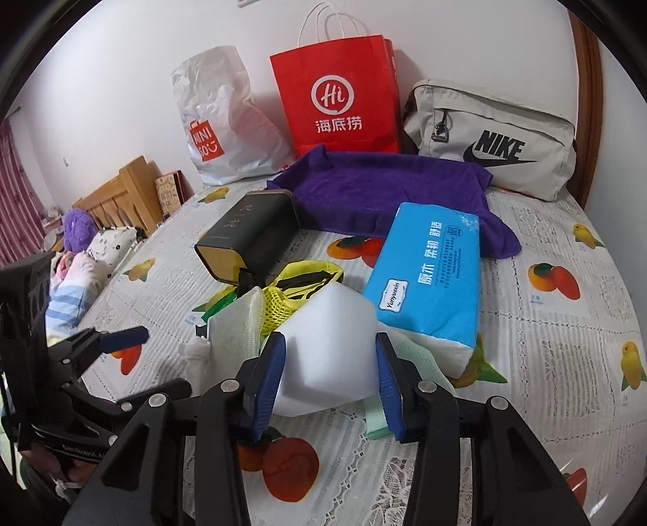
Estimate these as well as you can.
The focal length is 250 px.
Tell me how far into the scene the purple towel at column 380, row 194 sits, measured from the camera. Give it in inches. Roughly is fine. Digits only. 15
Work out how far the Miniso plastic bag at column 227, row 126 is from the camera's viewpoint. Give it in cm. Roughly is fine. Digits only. 40
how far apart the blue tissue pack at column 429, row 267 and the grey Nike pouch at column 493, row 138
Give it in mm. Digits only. 330
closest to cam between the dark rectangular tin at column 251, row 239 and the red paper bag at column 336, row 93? dark rectangular tin
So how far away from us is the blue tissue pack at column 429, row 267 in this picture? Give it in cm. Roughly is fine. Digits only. 18
